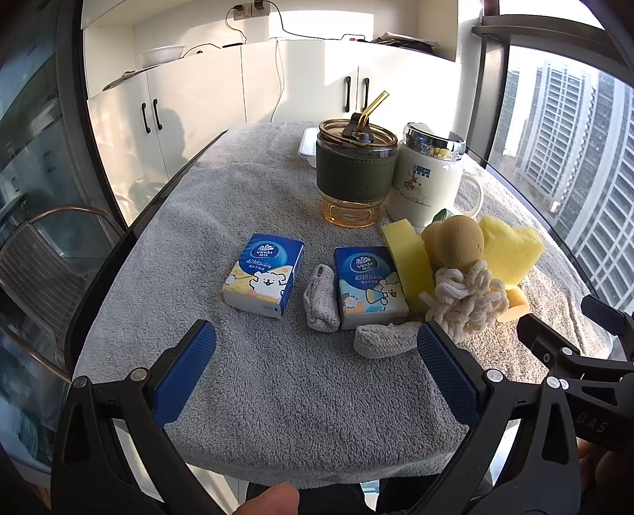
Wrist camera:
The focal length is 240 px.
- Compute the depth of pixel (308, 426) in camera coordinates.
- About 134 millimetres.
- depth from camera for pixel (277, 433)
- About 130 millimetres.
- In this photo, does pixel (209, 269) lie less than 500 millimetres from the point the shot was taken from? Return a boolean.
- True
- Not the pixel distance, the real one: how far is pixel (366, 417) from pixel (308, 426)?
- About 40 millimetres.
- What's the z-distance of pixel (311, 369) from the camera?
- About 166 millimetres.
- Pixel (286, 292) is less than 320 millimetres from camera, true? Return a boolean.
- True
